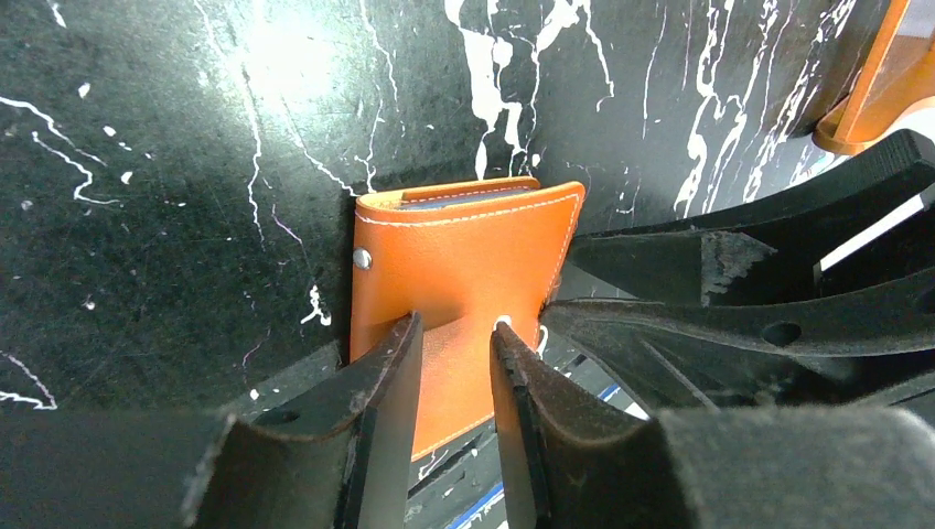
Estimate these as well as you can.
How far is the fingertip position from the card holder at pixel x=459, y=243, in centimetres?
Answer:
2.7
